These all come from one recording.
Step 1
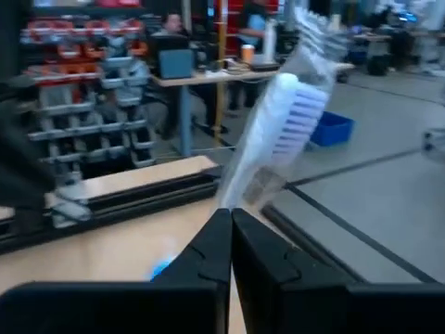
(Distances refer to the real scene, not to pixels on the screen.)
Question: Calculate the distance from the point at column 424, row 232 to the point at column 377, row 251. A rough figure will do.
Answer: My estimate is 40 cm.

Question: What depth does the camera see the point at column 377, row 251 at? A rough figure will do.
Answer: Somewhere near 171 cm.

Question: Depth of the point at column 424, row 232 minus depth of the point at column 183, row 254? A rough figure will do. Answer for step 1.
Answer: The point at column 424, row 232 sits 181 cm further back.

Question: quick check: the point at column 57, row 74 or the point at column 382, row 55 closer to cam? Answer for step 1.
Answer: The closer one is the point at column 57, row 74.

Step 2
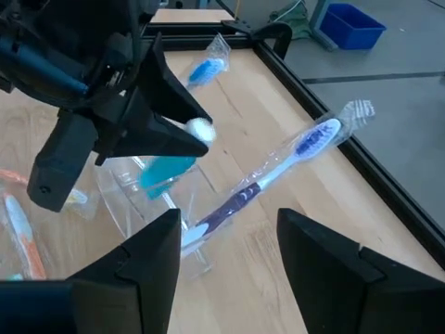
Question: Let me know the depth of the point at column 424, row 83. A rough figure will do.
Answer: Maybe 270 cm.

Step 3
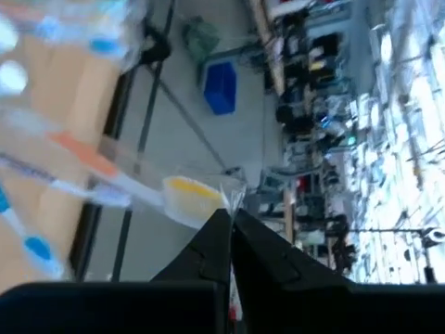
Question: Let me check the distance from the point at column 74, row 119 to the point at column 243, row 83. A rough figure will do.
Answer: Best guess: 452 cm.

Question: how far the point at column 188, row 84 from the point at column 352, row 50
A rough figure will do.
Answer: I get 325 cm.

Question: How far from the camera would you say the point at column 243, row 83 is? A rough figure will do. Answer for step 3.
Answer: Around 471 cm.

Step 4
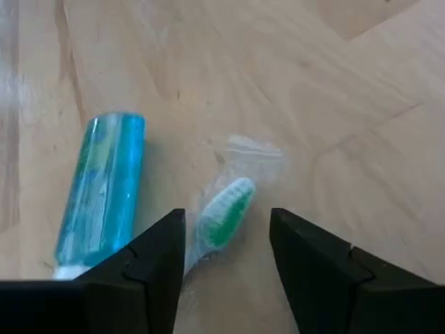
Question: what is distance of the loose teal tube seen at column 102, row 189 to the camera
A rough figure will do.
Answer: I'd say 12 cm.

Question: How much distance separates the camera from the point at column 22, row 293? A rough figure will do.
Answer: Roughly 3 cm from the viewpoint.

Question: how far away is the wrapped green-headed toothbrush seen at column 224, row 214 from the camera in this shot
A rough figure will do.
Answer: 11 cm or so.

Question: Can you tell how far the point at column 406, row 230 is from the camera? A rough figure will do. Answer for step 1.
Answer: The camera is 189 cm from the point at column 406, row 230.

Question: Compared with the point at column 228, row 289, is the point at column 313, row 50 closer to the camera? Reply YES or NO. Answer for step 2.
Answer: NO

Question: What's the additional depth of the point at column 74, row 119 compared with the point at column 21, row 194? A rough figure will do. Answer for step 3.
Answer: Looks like 8 cm.

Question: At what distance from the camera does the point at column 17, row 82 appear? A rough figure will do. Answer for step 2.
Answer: Depth: 16 cm.

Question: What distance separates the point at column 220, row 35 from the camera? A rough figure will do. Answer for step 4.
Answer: Maybe 17 cm.

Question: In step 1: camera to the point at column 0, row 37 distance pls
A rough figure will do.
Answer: That's 39 cm.

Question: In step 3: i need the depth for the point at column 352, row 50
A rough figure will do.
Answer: That's 484 cm.

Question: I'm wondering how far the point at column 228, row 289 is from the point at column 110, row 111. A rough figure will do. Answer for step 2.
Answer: It's about 19 cm.

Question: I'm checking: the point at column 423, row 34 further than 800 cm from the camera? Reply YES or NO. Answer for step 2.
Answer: NO

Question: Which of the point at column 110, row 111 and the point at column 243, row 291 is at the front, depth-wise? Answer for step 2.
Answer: Closer: the point at column 110, row 111

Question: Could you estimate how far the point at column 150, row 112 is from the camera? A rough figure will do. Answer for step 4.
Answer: About 15 cm.

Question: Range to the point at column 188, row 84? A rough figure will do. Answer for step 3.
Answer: The depth is 284 cm.

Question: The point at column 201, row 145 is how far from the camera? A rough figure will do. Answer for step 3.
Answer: Around 301 cm.

